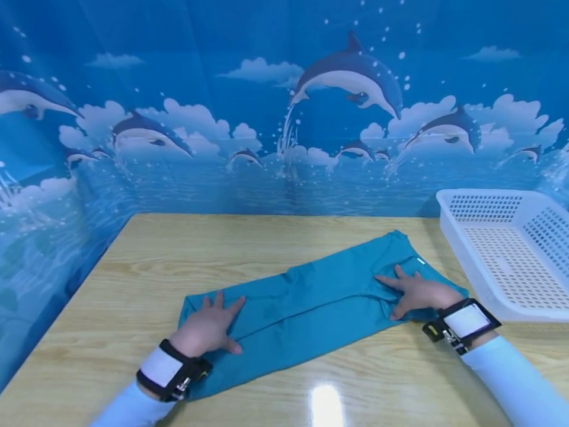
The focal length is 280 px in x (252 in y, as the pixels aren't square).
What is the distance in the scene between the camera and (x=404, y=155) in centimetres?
56.9

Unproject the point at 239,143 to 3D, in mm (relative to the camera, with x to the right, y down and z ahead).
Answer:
(-90, -155, 565)

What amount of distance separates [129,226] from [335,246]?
51.4 cm

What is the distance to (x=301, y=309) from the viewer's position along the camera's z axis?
52.2 cm

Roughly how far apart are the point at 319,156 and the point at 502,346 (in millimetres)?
444

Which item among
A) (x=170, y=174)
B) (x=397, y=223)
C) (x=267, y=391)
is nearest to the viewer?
(x=267, y=391)

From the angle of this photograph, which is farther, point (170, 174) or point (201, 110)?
point (170, 174)

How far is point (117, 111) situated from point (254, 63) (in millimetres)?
269

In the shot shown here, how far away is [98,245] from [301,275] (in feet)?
1.637

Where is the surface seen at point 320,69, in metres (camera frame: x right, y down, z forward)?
(0.057, -0.253, 0.445)

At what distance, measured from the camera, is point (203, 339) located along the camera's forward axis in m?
0.387

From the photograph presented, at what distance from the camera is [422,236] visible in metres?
0.676

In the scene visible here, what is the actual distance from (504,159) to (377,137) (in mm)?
300

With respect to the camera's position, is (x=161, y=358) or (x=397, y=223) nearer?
(x=161, y=358)

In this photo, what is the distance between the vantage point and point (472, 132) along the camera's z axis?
0.535 metres

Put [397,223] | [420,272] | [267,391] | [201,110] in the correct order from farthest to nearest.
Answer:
[397,223] > [420,272] > [201,110] > [267,391]

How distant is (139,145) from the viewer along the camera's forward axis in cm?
58.2

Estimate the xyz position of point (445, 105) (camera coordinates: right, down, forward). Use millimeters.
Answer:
(286, -211, 487)

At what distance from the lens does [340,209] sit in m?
0.720

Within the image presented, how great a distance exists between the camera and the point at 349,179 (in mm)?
625

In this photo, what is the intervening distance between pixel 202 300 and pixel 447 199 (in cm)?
59.7

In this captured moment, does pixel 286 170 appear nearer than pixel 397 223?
Yes

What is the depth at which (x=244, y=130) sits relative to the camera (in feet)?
1.779
